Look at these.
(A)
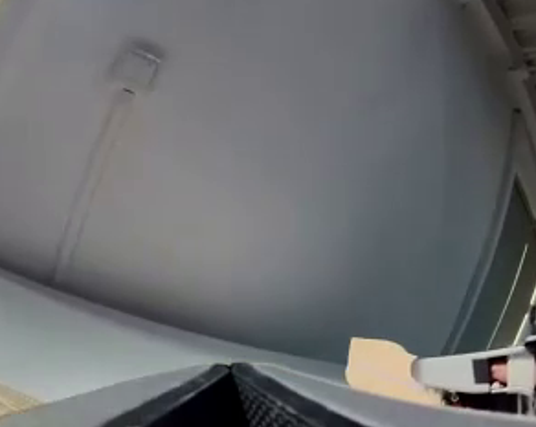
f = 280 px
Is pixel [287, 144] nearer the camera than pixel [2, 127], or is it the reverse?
pixel [2, 127]
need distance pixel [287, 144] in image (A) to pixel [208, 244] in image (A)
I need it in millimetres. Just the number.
340
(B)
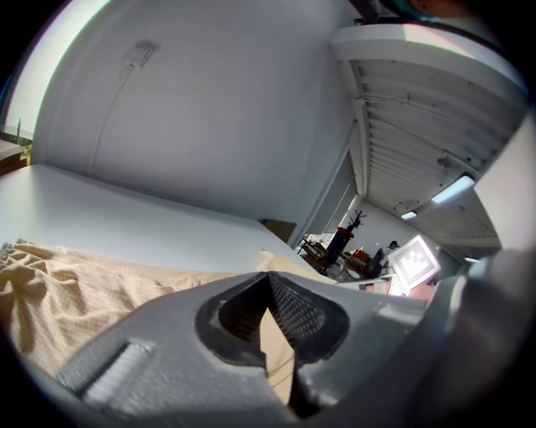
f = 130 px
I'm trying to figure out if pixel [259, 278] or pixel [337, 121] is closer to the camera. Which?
pixel [259, 278]
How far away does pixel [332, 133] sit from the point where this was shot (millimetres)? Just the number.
1159
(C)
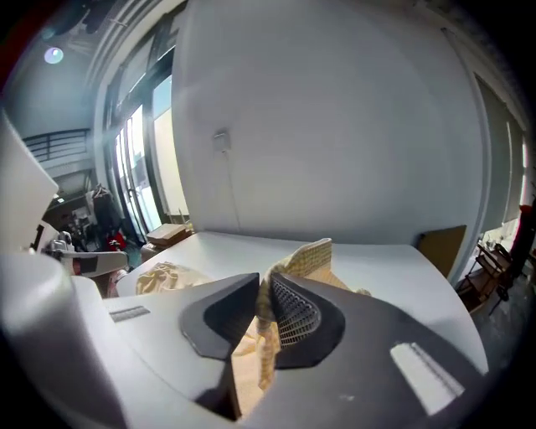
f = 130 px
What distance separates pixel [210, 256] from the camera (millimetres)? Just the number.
524
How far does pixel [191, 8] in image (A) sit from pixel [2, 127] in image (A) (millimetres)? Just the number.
509
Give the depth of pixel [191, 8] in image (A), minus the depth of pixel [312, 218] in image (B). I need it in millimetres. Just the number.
-1128
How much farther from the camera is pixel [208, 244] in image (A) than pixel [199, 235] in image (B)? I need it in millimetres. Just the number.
296
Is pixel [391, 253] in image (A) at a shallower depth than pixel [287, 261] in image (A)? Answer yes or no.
no
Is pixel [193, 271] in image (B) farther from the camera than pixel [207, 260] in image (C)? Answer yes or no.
no
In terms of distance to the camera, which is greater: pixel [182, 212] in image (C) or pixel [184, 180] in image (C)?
pixel [182, 212] in image (C)
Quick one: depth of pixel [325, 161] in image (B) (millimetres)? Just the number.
1311
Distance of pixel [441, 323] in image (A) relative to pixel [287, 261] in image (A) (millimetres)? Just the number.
1207
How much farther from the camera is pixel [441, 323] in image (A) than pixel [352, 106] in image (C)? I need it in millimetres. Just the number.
996
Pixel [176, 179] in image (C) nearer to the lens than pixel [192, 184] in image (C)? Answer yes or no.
no
